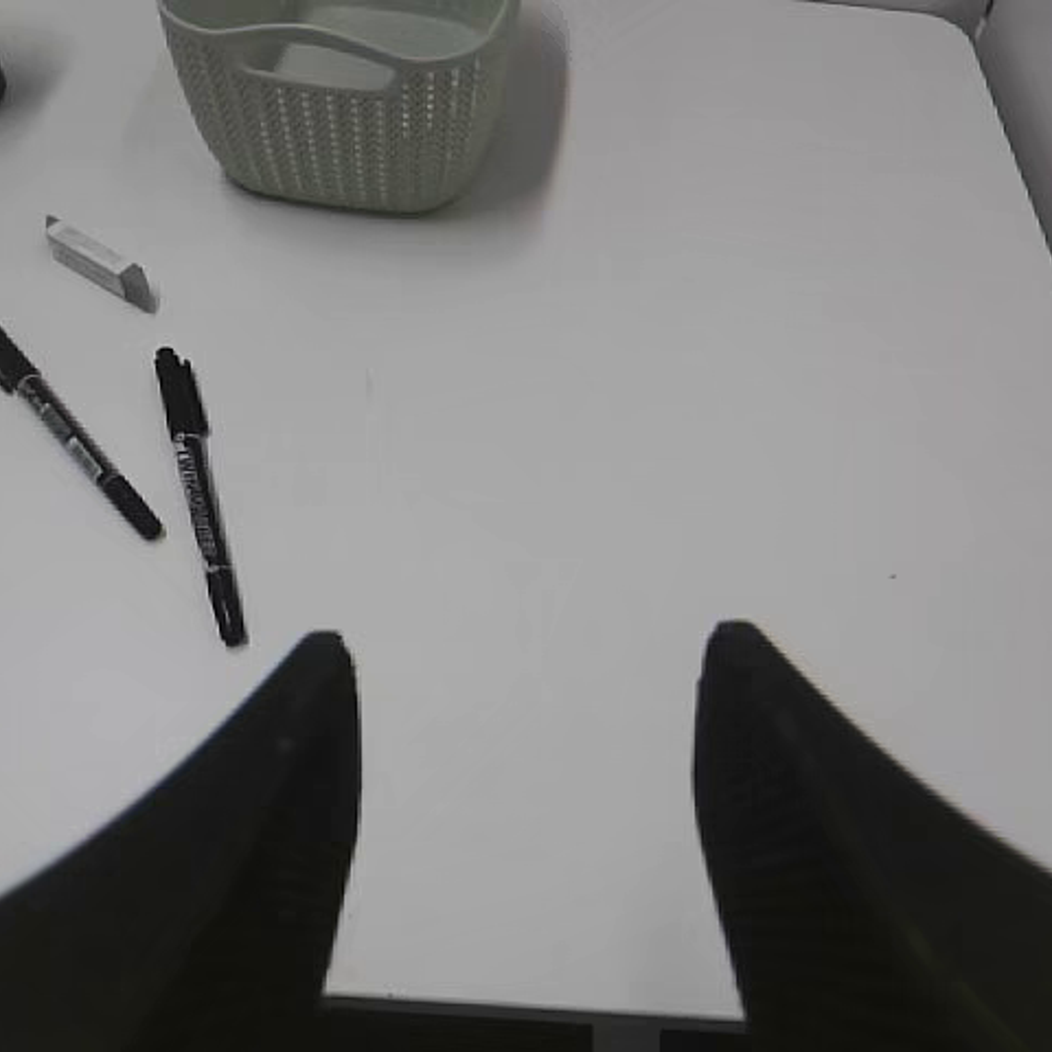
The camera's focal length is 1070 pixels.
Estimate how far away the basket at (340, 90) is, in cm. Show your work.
True span: about 13.5 cm
Edge pixels: (189, 107), (500, 107)
Apparent span = 500 - 189 = 311 px
Depth = focal length * true span / apparent span = 1070 * 13.5 / 311 = 46.4 cm
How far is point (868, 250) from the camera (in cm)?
51.9
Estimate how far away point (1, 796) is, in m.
0.331
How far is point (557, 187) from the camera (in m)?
0.529
